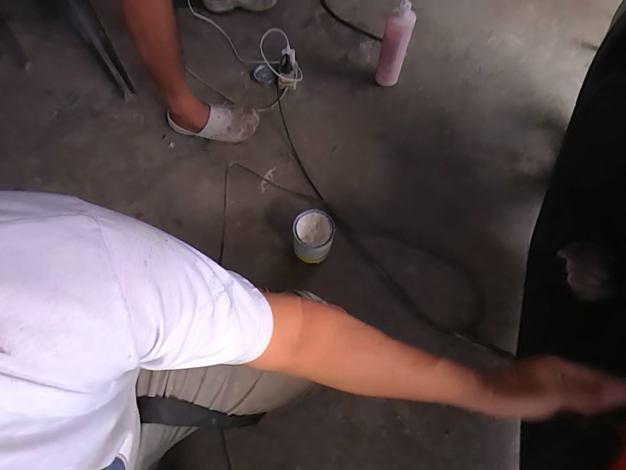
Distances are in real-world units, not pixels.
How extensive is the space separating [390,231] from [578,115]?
46.1 centimetres

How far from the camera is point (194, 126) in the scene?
0.948 m

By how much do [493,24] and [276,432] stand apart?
155.6 cm

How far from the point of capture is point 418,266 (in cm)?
88.2

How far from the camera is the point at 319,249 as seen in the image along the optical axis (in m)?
0.763

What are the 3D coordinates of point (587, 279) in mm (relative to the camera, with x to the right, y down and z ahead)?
(515, 83, 622)

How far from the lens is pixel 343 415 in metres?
0.737

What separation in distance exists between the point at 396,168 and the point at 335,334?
2.401 ft

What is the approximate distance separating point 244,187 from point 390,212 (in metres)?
0.414

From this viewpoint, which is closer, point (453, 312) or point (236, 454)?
point (236, 454)

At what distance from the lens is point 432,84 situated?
1128 millimetres

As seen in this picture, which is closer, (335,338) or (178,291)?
(178,291)

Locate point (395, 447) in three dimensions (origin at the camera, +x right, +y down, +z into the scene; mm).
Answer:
(179, 460, 718)

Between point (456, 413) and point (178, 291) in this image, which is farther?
point (456, 413)

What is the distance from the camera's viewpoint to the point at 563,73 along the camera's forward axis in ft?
3.668

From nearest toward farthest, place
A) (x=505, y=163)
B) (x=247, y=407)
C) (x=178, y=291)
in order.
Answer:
(x=178, y=291) → (x=247, y=407) → (x=505, y=163)

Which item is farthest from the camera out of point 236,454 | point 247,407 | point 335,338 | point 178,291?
point 236,454

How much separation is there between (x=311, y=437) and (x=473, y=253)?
62.2 cm

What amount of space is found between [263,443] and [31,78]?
49.91 inches

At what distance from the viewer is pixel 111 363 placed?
0.639 ft

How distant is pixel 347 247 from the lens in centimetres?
87.5

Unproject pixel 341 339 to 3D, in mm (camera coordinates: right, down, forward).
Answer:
(32, 120, 381)

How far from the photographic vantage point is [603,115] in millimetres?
593
